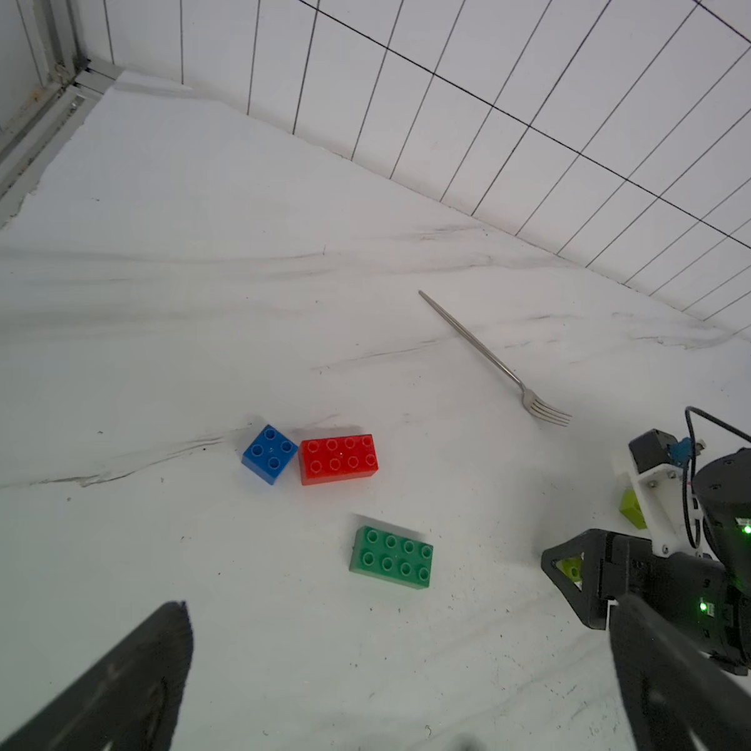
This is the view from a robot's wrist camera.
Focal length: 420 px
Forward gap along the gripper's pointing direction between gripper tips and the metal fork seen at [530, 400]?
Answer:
36.0 centimeters
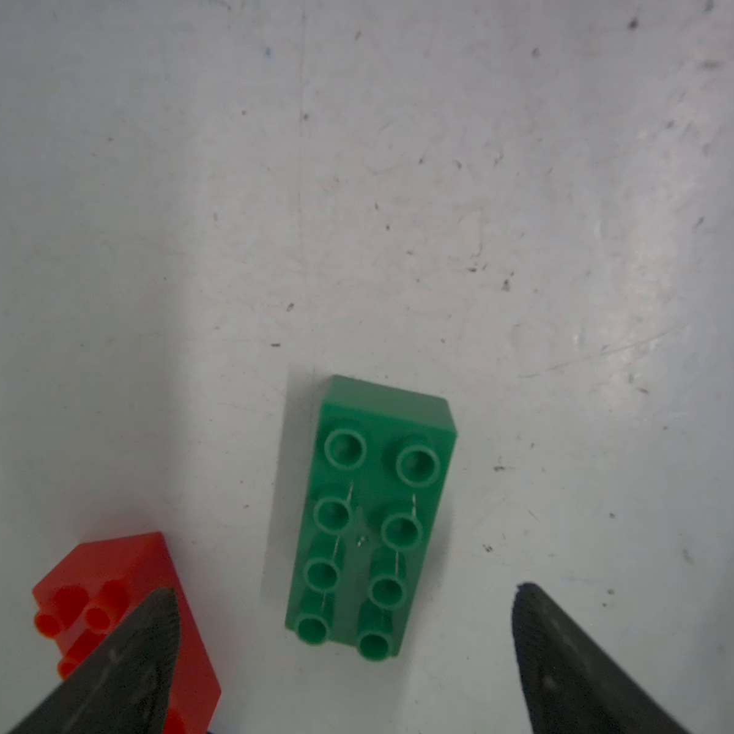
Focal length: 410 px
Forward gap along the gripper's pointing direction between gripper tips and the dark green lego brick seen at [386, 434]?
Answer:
1.0 centimeters
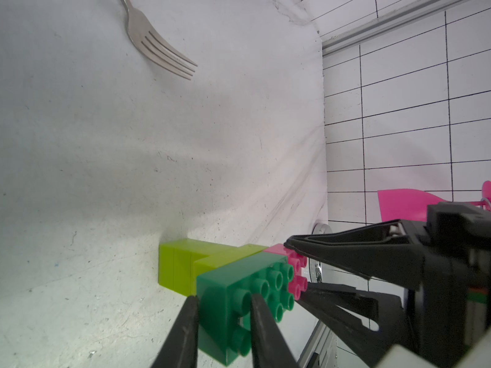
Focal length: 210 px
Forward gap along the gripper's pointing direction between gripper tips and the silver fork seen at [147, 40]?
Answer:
13.2 centimeters
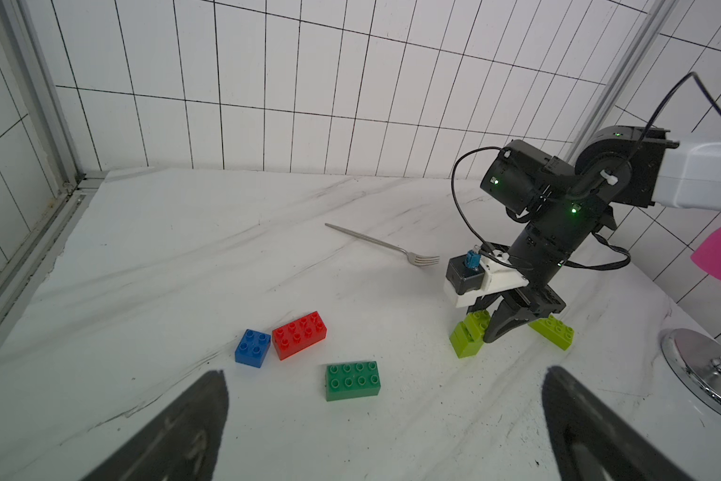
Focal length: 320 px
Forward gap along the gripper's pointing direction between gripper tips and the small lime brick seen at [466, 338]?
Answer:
24.6 centimeters
